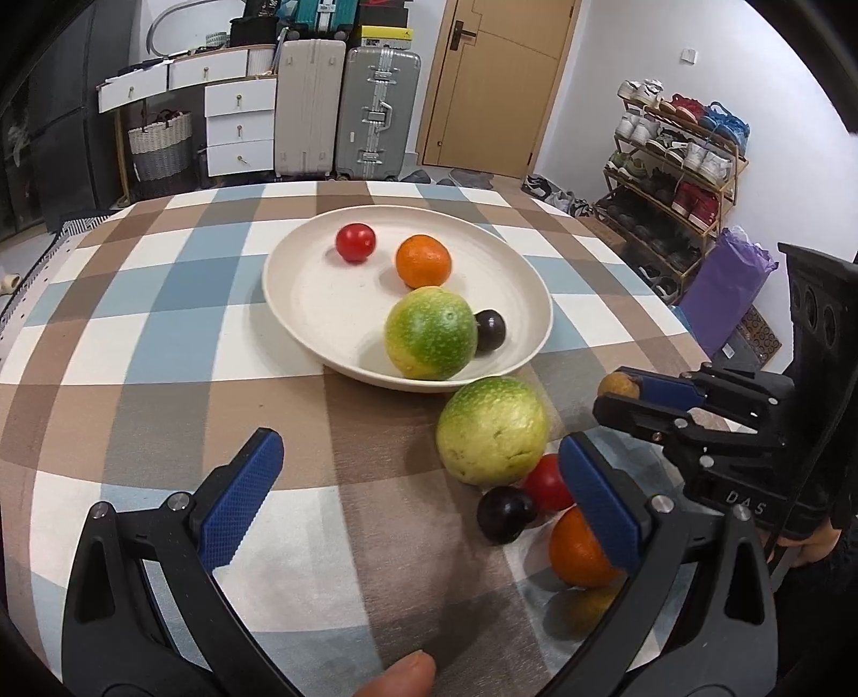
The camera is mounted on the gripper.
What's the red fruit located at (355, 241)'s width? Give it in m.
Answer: 0.031
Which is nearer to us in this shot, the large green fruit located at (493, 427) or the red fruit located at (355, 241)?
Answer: large green fruit
